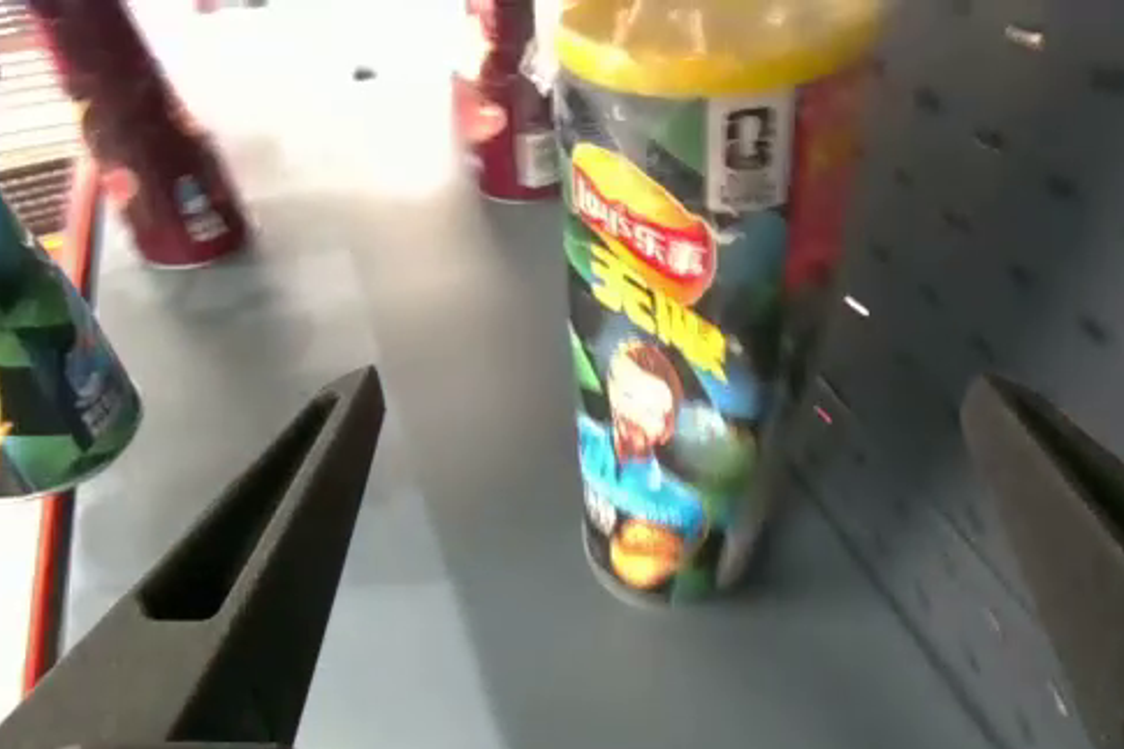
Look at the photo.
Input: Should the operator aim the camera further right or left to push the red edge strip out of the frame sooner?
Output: right
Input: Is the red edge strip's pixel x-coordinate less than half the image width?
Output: yes
